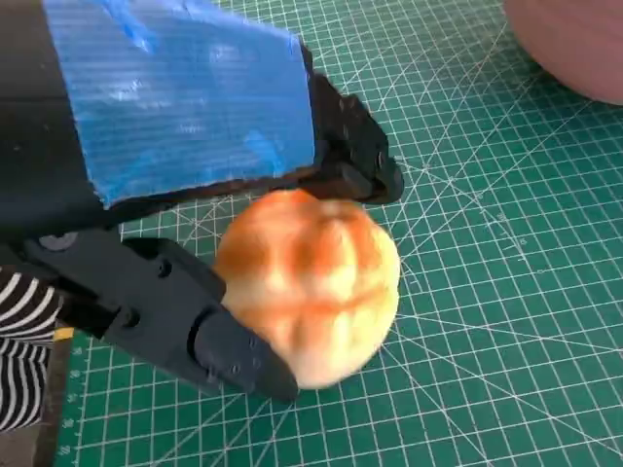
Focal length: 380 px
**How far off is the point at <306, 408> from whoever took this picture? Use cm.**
15.1 cm

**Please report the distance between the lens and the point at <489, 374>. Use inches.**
6.0 in

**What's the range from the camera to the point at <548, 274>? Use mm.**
171 mm

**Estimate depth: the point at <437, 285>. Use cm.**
17.2 cm

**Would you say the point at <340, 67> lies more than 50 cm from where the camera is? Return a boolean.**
false

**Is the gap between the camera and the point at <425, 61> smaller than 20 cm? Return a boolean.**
false

